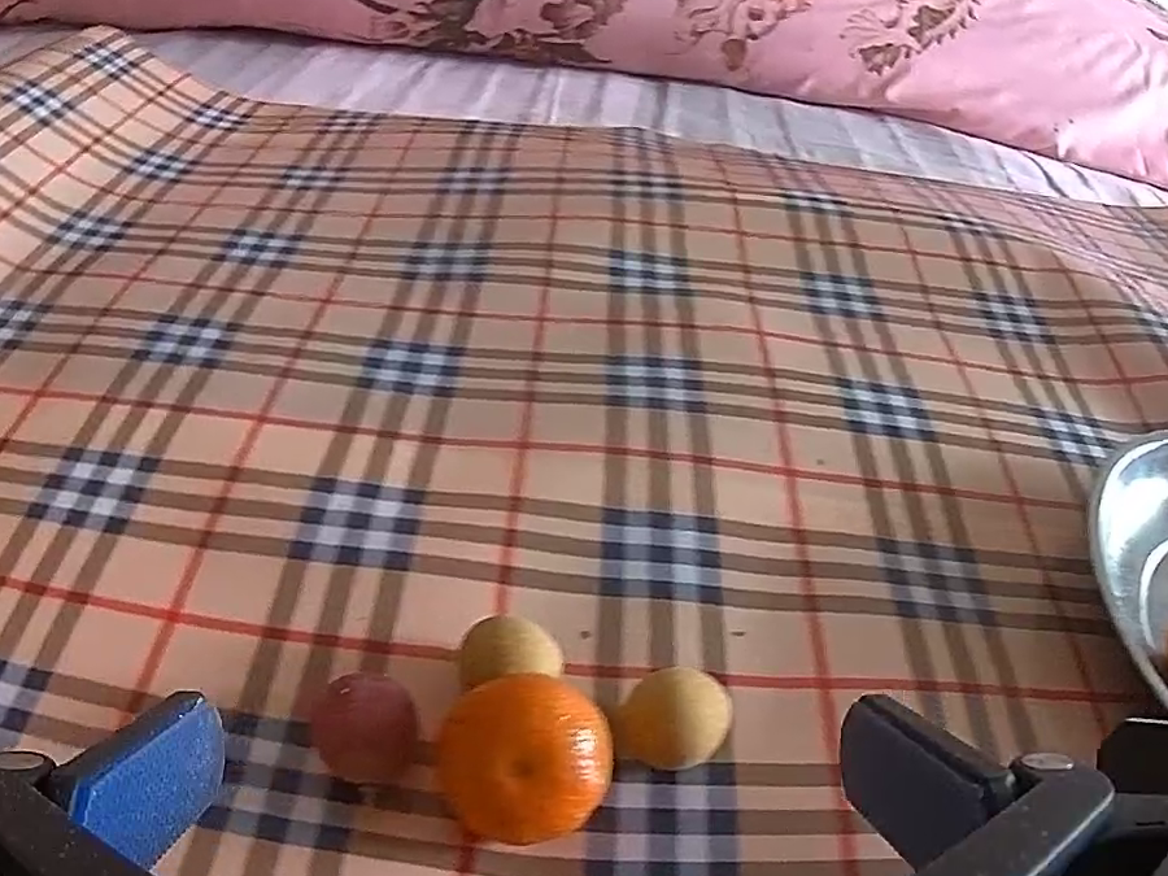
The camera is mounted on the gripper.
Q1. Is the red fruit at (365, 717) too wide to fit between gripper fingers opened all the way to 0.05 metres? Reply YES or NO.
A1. NO

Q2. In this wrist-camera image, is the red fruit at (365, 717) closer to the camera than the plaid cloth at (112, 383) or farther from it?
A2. closer

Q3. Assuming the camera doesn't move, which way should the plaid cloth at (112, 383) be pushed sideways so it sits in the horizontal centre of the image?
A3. right

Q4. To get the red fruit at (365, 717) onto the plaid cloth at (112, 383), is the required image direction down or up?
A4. up

